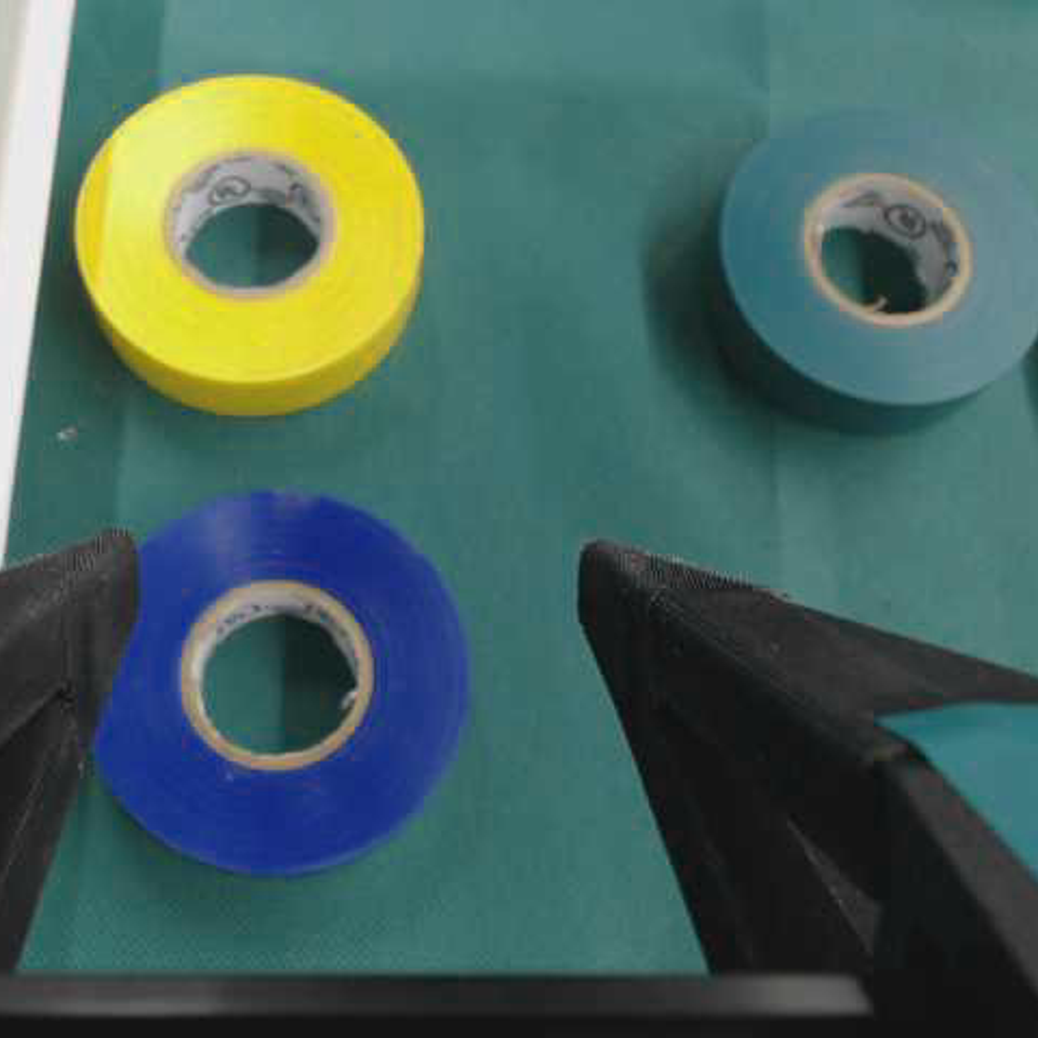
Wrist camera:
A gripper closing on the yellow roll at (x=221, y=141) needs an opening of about 7.3 cm.
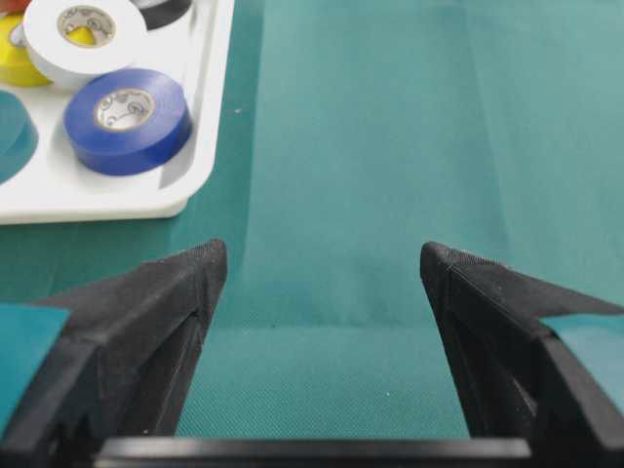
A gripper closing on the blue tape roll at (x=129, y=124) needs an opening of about 7.2 cm.
